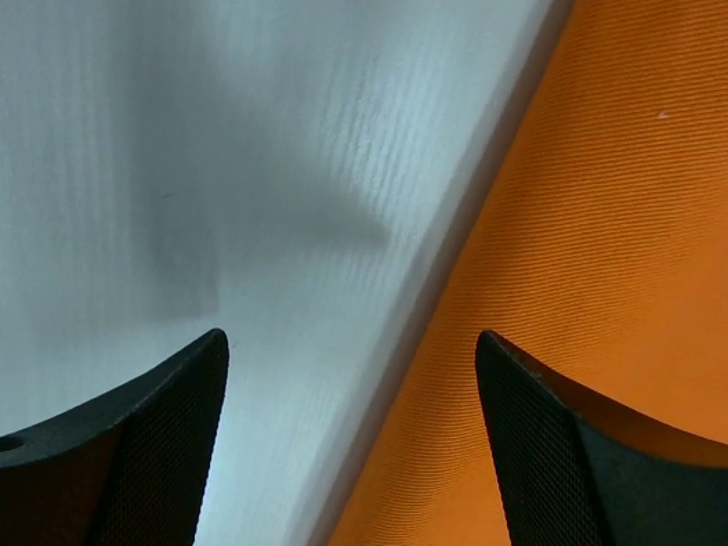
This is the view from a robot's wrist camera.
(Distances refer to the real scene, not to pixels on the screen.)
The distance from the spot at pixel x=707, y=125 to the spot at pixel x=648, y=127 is 0.020 metres.
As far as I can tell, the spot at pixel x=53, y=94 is 0.119 metres from the camera.
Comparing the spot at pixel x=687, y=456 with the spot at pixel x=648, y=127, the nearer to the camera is the spot at pixel x=687, y=456.
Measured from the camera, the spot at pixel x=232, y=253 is 0.150 metres away.
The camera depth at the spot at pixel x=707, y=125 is 0.157 metres.
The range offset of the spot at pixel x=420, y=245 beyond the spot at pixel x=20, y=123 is 0.050 metres.
